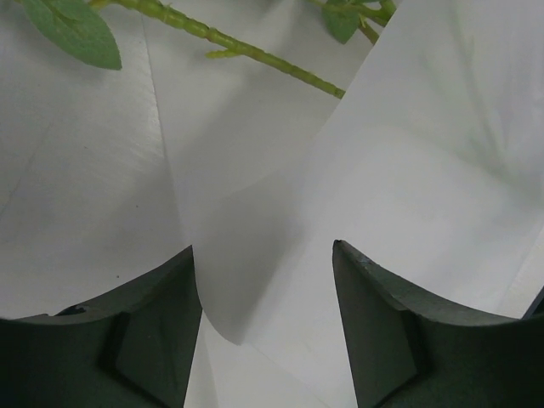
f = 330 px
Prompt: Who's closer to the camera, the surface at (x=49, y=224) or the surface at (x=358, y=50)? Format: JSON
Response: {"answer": "surface at (x=49, y=224)"}

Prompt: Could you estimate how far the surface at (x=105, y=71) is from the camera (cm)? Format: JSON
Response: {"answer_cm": 13.9}

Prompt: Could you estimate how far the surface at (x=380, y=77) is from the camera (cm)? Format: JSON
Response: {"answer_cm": 18.9}

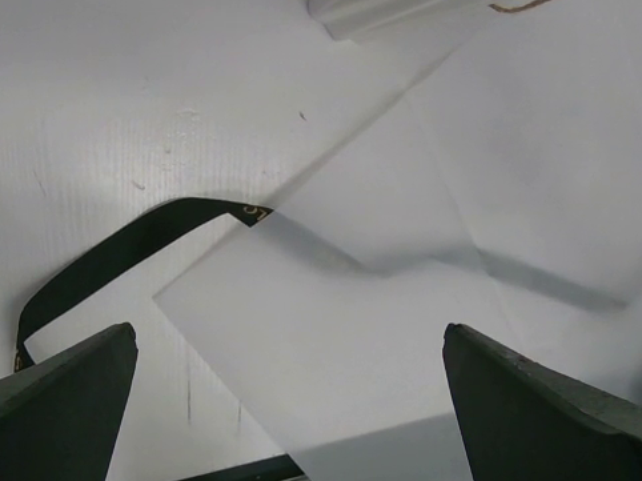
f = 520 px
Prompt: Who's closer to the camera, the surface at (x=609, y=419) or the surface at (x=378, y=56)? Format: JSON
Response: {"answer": "surface at (x=609, y=419)"}

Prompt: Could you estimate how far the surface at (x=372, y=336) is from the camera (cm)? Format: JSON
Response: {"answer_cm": 44.6}

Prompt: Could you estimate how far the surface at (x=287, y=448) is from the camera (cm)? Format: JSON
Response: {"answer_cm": 41.6}

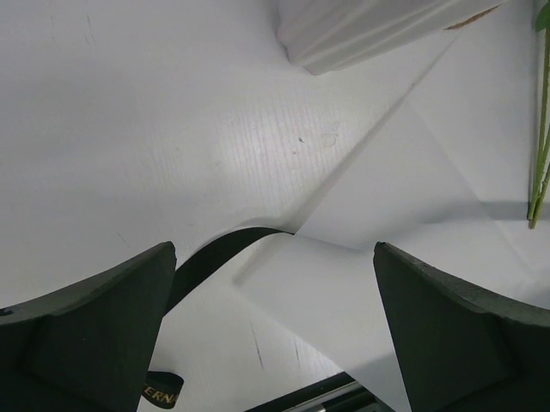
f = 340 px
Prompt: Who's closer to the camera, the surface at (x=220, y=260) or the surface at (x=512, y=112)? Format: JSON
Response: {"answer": "surface at (x=220, y=260)"}

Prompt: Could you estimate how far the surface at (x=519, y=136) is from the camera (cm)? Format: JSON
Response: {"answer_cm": 39.3}

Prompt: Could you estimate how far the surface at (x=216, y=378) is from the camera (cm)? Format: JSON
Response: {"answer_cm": 33.8}

